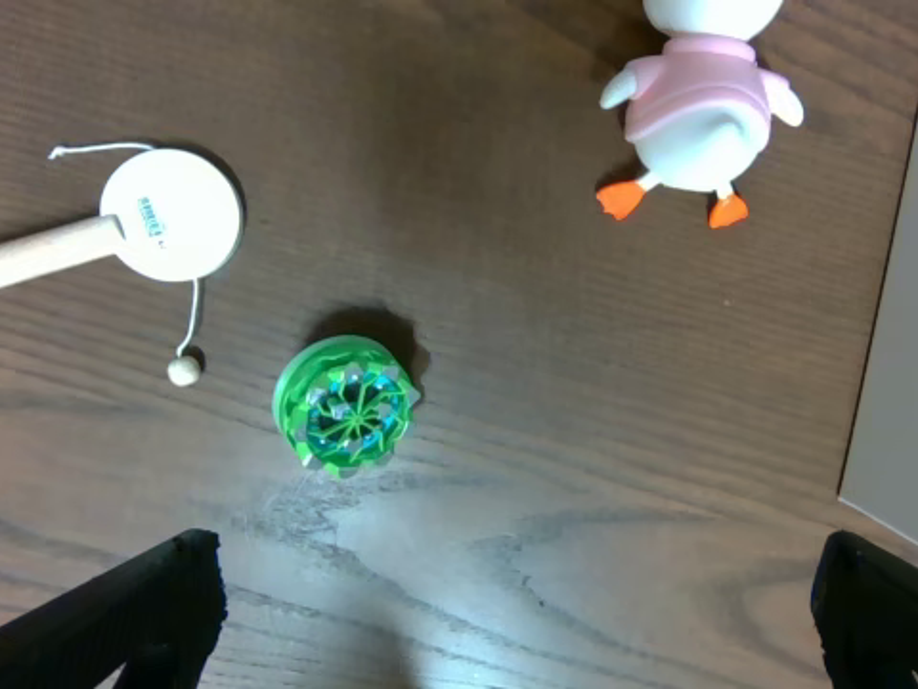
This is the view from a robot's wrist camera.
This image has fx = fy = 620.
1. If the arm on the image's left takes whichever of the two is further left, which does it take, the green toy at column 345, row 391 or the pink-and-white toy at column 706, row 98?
the green toy
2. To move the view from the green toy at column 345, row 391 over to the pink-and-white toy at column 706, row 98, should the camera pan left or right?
right
